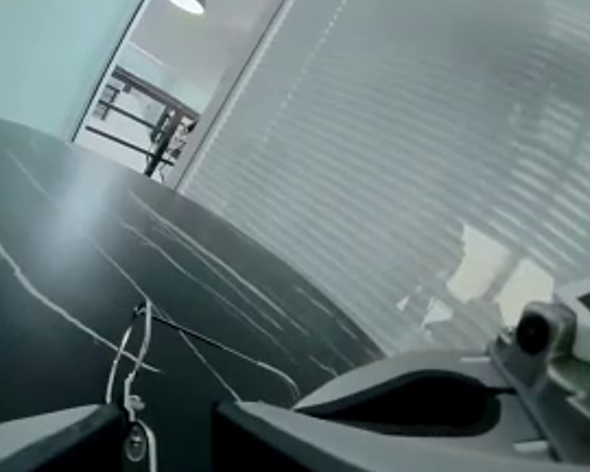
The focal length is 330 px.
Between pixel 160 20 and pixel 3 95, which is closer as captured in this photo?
pixel 3 95

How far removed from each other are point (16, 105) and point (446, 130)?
1.612 meters

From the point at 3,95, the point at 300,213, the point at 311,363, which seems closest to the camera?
the point at 311,363

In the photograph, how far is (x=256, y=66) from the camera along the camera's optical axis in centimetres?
84.7

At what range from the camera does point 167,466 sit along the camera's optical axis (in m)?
0.118

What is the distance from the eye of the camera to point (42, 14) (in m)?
0.982

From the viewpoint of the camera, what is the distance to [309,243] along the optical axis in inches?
27.08

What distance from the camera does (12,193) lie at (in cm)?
21.1

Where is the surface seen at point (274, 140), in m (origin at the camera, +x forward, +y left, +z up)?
(0.777, 0.042, 0.223)

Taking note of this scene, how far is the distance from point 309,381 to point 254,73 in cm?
80.2

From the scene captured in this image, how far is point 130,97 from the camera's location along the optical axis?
1.814 meters

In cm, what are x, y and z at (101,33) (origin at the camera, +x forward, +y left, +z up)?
(124.1, 83.4, 99.4)

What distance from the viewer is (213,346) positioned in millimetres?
226

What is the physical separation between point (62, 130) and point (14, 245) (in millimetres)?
1575

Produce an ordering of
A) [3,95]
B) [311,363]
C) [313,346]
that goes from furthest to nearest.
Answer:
[3,95]
[313,346]
[311,363]

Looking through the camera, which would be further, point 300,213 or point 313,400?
point 300,213

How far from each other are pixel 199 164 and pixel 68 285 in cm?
73.4

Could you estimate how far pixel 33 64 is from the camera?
1.056 meters

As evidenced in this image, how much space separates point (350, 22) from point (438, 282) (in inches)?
23.85

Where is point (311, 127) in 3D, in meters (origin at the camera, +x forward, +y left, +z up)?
(0.742, -0.043, 0.238)

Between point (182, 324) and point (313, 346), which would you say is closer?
point (182, 324)

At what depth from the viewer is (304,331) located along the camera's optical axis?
374 mm

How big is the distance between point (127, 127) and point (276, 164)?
168.1 cm
